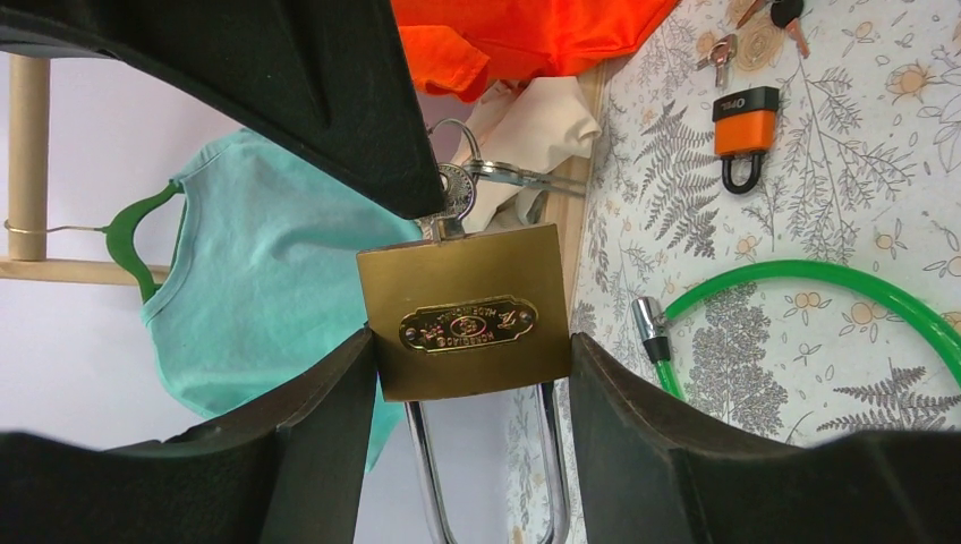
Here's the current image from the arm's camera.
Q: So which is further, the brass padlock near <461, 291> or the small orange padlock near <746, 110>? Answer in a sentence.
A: The small orange padlock, it's more distant.
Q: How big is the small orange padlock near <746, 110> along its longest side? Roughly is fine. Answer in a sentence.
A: It comes to about 71 millimetres.
